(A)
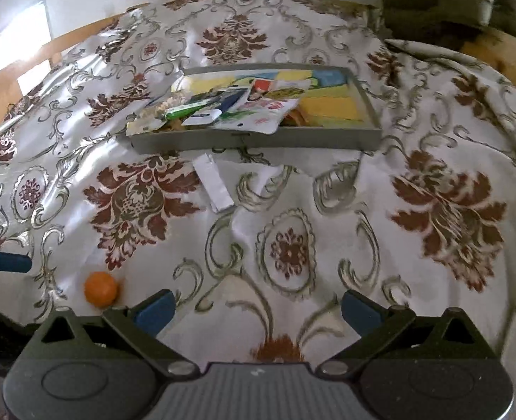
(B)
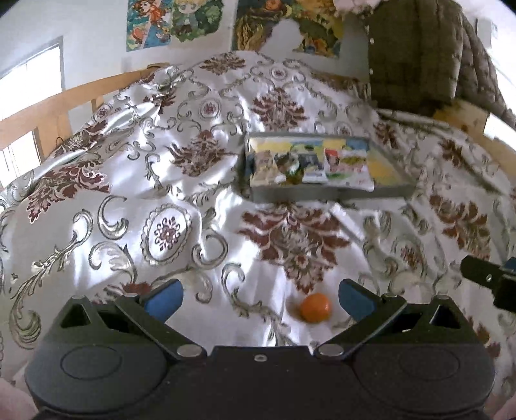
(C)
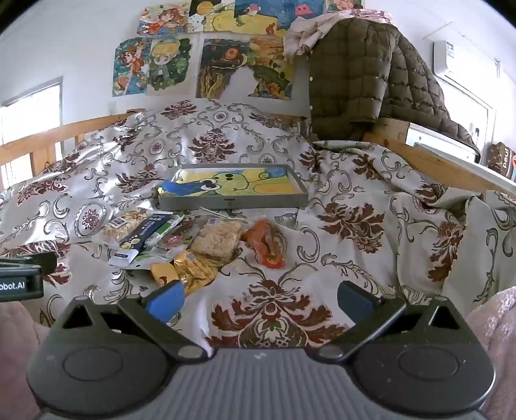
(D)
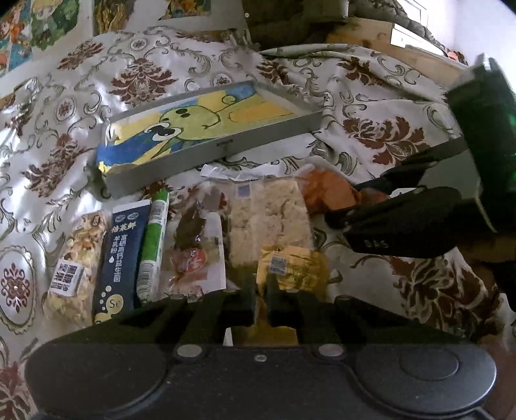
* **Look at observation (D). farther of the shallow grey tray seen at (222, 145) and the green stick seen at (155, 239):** The shallow grey tray.
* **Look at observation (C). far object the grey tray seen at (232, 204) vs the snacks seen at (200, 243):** The grey tray.
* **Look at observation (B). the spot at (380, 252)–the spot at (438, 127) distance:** 552 mm.
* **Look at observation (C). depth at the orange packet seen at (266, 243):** 406 mm.
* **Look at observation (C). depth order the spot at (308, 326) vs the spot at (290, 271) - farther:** The spot at (290, 271).
